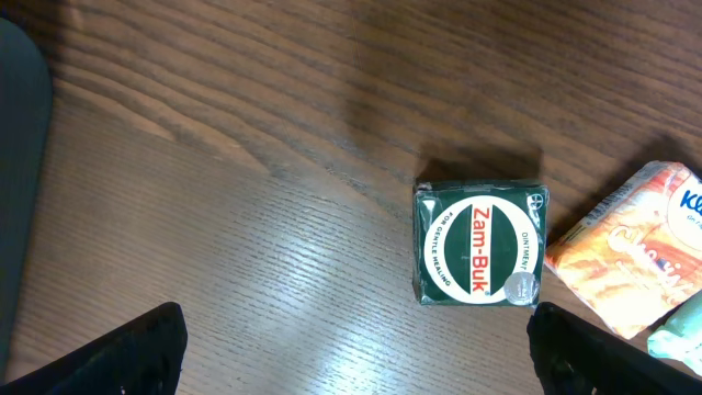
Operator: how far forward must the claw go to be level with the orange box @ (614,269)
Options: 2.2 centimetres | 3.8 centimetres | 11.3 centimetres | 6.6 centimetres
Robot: 6.6 centimetres
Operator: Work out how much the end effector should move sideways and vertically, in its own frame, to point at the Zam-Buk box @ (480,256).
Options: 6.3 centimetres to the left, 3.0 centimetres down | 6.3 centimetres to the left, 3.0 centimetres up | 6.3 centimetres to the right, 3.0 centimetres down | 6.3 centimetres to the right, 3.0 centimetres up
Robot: 6.3 centimetres to the right, 3.0 centimetres down
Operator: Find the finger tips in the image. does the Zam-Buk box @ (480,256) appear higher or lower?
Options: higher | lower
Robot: higher
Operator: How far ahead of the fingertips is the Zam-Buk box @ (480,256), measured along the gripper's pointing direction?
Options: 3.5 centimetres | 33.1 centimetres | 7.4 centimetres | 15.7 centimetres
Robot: 7.4 centimetres
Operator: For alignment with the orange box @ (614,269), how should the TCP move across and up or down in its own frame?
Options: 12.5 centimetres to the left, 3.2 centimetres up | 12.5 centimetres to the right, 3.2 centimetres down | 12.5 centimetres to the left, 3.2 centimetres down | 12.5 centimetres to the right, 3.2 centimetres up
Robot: 12.5 centimetres to the right, 3.2 centimetres down
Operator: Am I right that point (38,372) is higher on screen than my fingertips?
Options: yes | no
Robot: no
